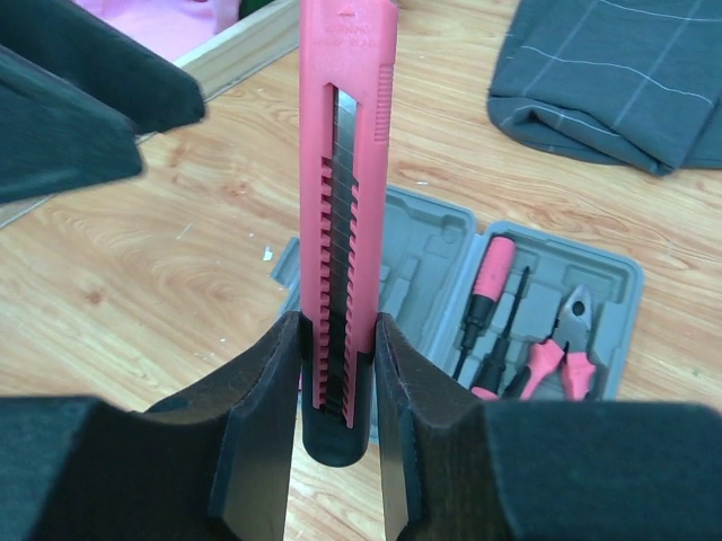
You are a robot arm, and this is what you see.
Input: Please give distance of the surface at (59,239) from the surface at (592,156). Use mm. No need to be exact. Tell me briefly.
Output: roughly 529 mm
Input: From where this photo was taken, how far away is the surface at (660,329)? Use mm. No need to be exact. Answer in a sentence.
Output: It's 334 mm away.
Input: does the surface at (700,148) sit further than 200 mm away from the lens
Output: yes
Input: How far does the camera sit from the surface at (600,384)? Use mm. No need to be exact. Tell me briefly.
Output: Roughly 304 mm from the viewpoint.
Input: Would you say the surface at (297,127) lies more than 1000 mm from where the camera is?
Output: no
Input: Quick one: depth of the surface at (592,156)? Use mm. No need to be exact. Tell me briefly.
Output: Approximately 392 mm.
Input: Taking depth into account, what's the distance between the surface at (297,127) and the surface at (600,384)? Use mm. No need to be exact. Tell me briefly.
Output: Around 364 mm, point to point.
